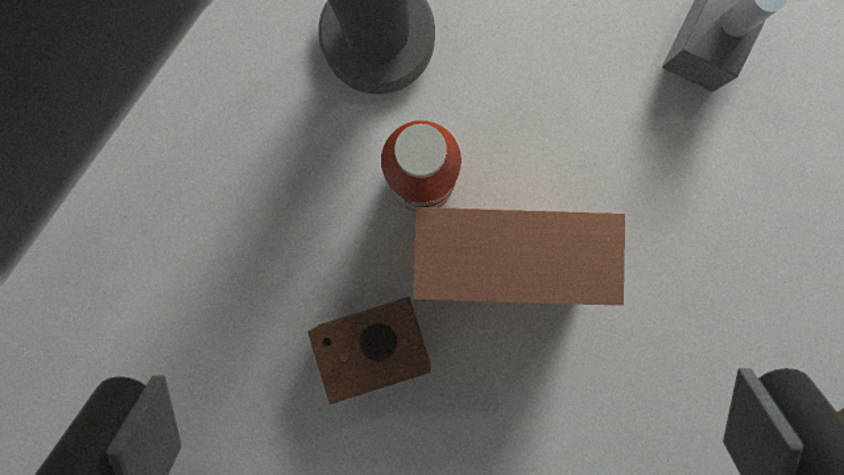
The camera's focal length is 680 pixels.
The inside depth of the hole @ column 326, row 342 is 0.5 inches.
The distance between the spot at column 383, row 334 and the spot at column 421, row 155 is 6.8 inches.
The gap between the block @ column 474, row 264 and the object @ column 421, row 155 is 0.2 inches.
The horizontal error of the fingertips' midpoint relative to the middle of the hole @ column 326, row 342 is 3.1 inches.
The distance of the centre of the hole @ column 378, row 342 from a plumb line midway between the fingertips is 1.9 inches.
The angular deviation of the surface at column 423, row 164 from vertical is 90 degrees.
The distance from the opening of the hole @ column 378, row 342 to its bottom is 1.4 inches.
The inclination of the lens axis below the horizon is 88 degrees.
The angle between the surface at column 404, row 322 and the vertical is 90 degrees.
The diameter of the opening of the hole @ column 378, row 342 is 1.1 inches.
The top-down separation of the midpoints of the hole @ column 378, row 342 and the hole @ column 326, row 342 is 1.4 inches.
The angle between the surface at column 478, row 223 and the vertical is 90 degrees.
